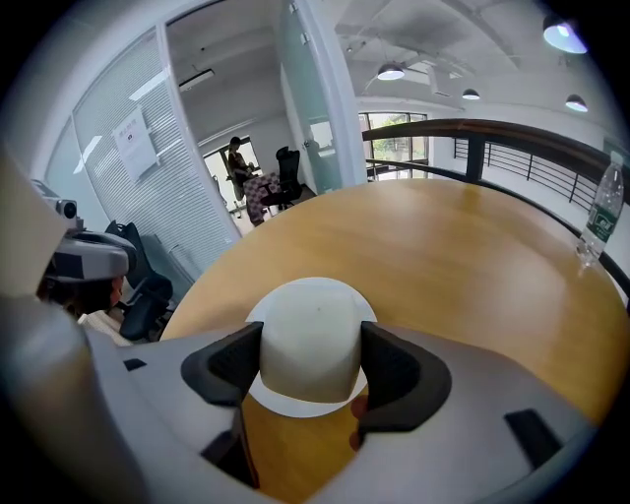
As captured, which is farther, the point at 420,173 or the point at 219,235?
the point at 420,173

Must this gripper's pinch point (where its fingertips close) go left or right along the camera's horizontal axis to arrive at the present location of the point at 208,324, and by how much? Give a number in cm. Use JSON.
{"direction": "left", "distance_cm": 15.6}

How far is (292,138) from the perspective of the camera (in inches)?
122.74

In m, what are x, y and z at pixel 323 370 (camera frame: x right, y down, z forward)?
(0.005, 0.063, 0.064)

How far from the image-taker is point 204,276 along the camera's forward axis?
0.306m

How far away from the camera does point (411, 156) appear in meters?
4.307

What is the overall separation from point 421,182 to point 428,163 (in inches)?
248.24

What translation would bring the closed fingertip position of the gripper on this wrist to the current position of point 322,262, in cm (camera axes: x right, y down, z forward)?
(2.1, -3.1, 13.4)

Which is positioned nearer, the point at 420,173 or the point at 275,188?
the point at 275,188

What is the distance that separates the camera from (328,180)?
127.7 cm

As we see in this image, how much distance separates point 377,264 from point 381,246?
1.69 inches

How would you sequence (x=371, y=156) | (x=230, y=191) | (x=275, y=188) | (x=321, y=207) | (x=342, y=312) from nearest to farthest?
(x=342, y=312), (x=321, y=207), (x=275, y=188), (x=230, y=191), (x=371, y=156)

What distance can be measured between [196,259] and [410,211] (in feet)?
4.780

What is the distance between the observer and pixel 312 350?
0.211 ft

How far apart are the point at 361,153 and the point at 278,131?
126.22 inches

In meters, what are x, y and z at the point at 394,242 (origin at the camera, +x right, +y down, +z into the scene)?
(0.136, -0.010, 0.234)

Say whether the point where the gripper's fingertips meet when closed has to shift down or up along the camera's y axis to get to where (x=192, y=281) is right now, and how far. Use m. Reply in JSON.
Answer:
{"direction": "down", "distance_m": 0.225}

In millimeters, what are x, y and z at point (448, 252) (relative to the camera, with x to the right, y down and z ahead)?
(205, 6, 182)

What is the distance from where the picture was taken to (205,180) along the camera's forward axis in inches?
31.73

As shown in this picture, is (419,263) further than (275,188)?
No

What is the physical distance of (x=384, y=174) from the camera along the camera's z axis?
4378mm

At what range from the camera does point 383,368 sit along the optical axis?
62mm

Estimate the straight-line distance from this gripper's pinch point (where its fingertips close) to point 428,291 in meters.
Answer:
0.149

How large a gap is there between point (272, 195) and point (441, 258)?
92.11 inches

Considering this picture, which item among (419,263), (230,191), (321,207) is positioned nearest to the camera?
(419,263)

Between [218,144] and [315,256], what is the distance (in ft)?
14.009

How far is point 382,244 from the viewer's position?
23.8 centimetres
